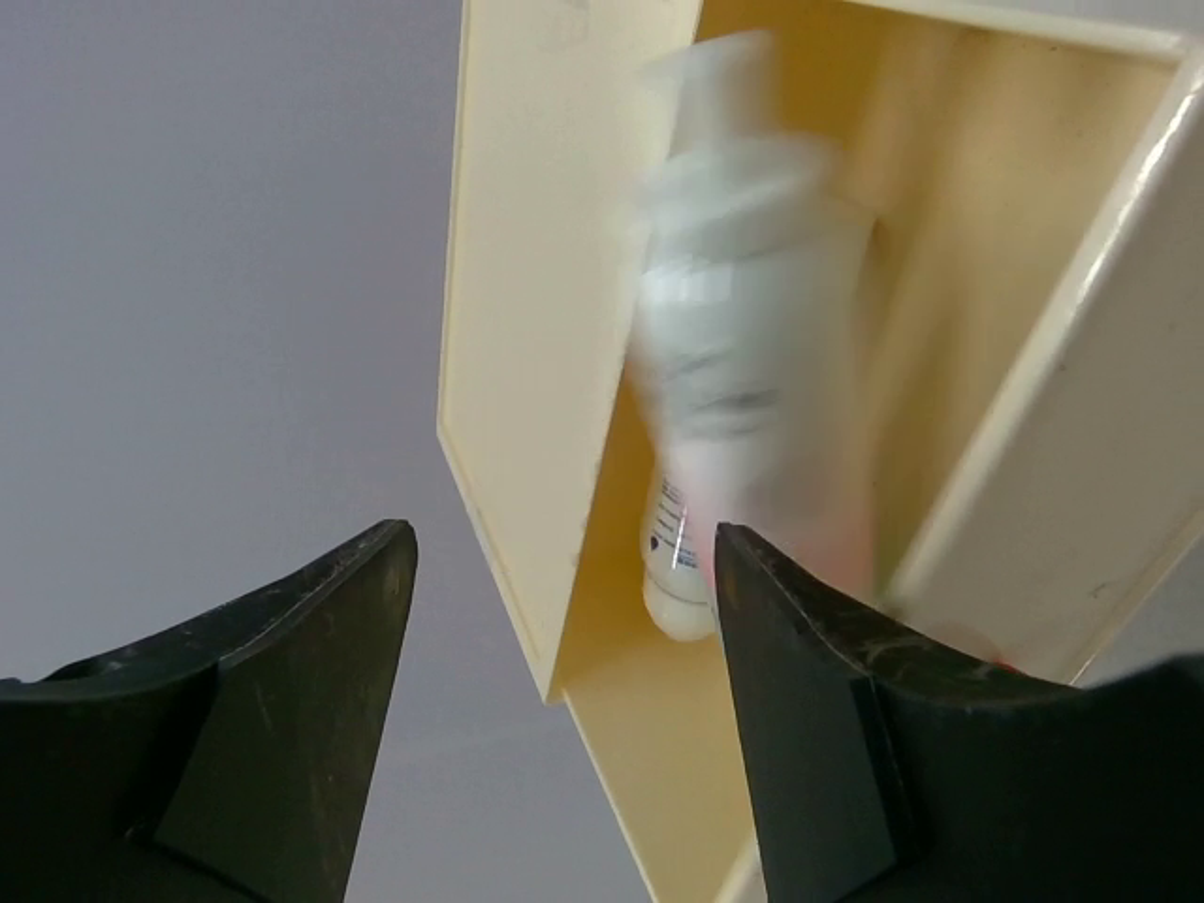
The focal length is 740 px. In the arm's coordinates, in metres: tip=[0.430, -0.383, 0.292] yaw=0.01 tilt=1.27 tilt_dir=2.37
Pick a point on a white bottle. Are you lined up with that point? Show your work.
White bottle: pixel (680, 597)
Spot straight below the gripper: (699, 526)
Error right in the picture ~ -0.057 m
Error up in the picture ~ -0.038 m
Picture right, in the arm's axes = (cos(yaw), sin(yaw)) = (cos(0.01), sin(0.01)) = (1.000, 0.010)
Picture up, in the arm's axes = (-sin(yaw), cos(yaw)) = (-0.010, 1.000)
Move = error right * picture right + error up * picture up = -0.057 * (1.000, 0.010) + (-0.038) * (-0.010, 1.000) = (-0.057, -0.039) m
Target = tip + move = (0.430, -0.383) + (-0.057, -0.039) = (0.373, -0.422) m
Distance to move = sqrt((-0.057)**2 + (-0.039)**2) = 0.069 m
Lined up (within 0.02 m)? 0.069 >= 0.02, so no
